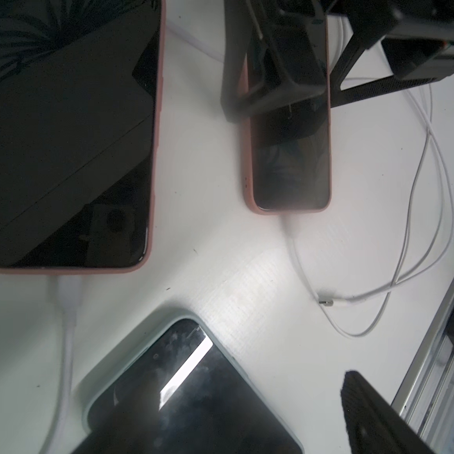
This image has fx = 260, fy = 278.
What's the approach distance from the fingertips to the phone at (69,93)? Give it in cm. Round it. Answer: 8
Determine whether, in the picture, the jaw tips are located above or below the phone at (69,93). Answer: below
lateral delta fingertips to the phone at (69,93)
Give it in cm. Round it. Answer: left 9
